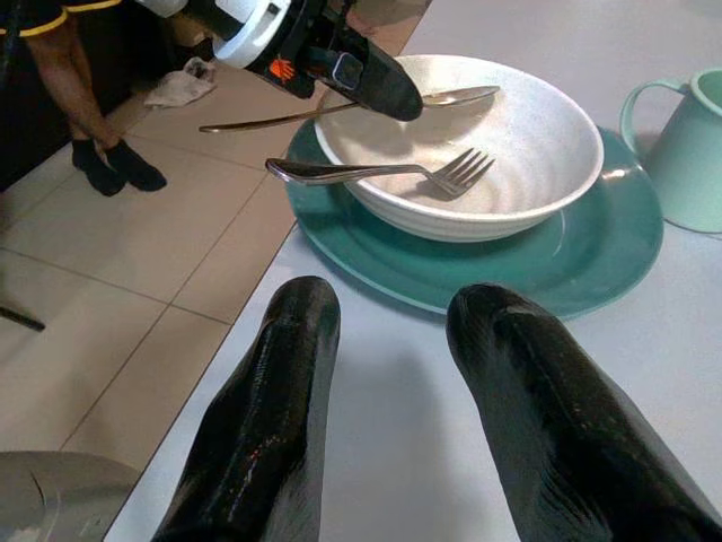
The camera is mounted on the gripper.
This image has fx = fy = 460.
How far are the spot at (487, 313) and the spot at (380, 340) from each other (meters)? 0.144 m
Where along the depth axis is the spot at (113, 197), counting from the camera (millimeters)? 1195 mm
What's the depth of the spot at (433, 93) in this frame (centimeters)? 28.6 cm
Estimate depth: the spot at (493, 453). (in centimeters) 8.6 cm
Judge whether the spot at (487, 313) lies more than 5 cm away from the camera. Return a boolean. True
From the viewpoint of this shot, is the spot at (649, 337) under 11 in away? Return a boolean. True
